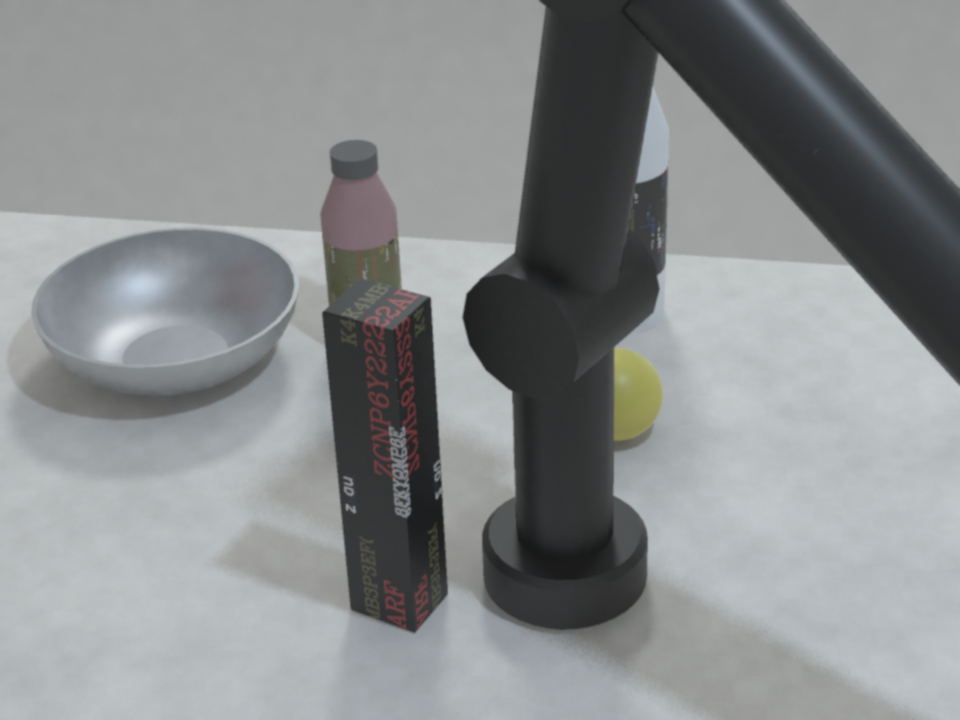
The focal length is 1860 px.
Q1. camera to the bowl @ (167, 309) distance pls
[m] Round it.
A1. 1.3

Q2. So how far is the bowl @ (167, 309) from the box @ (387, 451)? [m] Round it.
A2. 0.4

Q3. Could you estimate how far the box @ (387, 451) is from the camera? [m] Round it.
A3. 0.9

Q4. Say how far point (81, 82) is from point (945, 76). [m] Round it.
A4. 1.4

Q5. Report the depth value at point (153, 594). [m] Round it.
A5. 1.0

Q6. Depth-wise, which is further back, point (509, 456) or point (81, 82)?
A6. point (81, 82)

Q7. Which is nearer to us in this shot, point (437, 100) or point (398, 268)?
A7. point (398, 268)

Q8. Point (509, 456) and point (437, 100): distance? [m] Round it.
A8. 1.9

